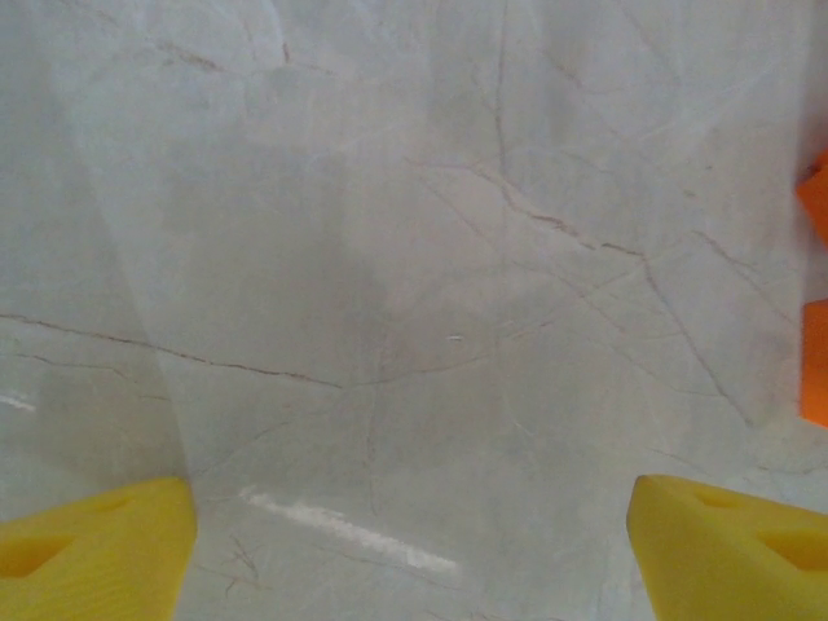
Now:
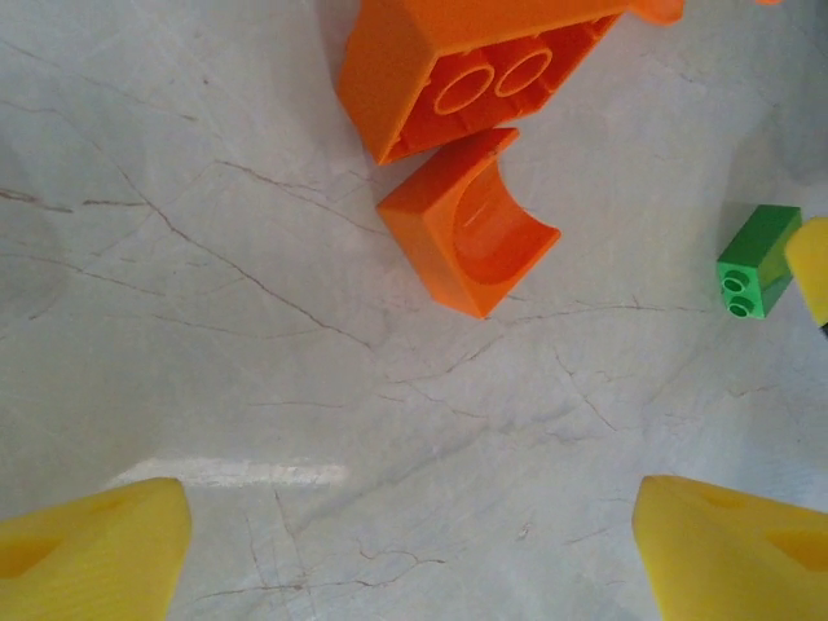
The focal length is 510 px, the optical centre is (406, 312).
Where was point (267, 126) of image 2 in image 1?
[737, 210]
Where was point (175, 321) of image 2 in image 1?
[623, 355]
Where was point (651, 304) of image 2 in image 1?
out of view
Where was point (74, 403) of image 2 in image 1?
[538, 402]
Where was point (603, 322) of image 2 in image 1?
out of view
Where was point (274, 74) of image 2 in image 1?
[756, 169]
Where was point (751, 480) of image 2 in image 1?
out of view
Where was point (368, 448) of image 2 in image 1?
hidden
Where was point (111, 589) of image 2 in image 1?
on the gripper
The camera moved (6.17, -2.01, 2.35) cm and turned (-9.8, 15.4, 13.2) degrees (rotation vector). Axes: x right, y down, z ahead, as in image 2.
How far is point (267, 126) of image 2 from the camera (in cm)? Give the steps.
In image 1: (737, 210)
Lens distortion: small
With the camera's turn undone = (737, 210) rotated by (9.8, -15.4, -13.2) degrees = (543, 79)
Shift in x = 543 - 267 = 276 px
Pixels from centre = 543 - 406 = 137 px
Depth = (focal length * move right - pixels from centre * move ahead) / shift = (510 * 6.17 - 137 * 2.35) / 276 = (3146.7 - 321.95) / 276 = 2824.75 / 276 = 10.2 cm
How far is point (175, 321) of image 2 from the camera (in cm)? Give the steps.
In image 1: (623, 355)
Lens distortion: small
With the camera's turn undone = (623, 355) rotated by (9.8, -15.4, -13.2) degrees = (470, 236)
Shift in x = 470 - 175 = 295 px
Pixels from centre = 470 - 406 = 64 px
Depth = (focal length * move right - pixels from centre * move ahead) / shift = (510 * 6.17 - 64 * 2.35) / 295 = (3146.7 - 150.4) / 295 = 2996.3 / 295 = 10.2 cm
